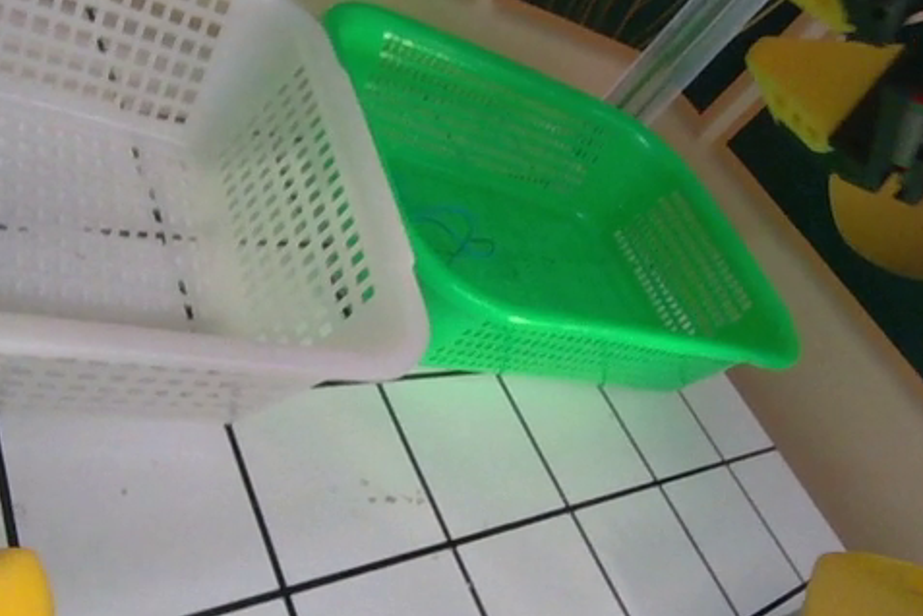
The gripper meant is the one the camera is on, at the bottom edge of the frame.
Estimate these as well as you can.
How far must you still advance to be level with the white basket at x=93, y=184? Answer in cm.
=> 32.0 centimetres
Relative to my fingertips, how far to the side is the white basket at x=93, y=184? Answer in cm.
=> 17.3 centimetres left
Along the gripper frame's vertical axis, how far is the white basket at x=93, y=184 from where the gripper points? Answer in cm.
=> 4.7 centimetres down
